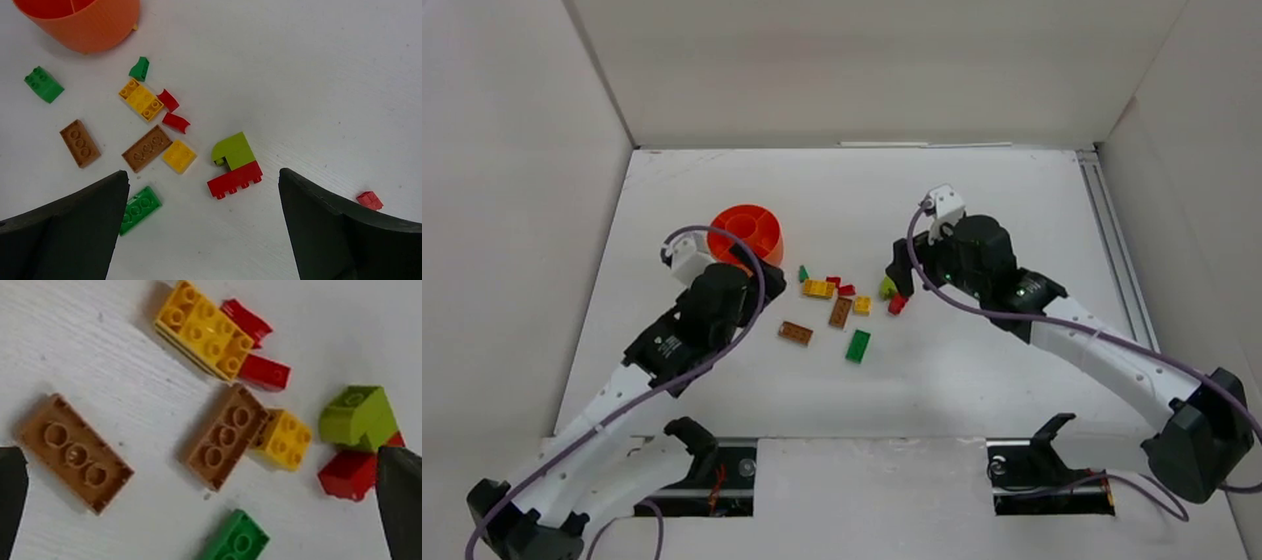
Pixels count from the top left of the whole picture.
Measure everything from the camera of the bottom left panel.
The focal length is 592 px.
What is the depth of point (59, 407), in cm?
31.0
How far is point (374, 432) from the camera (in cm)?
42.3
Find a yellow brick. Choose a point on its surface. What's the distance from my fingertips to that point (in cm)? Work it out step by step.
Where the fingertips would meet: pixel (196, 459), depth ≈ 14.9 cm
Yellow brick: pixel (205, 327), depth ≈ 34.9 cm
Forward = object depth - fingertip depth = 34.9 - 14.9 = 20.0 cm
Right of the fingertips ≈ -0.3 cm
Down from the fingertips ≈ -5.6 cm
Distance = √(forward² + right² + down²) = √(20.0² + (-0.3)² + (-5.6)²) = 20.8 cm
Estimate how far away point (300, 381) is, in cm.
42.0
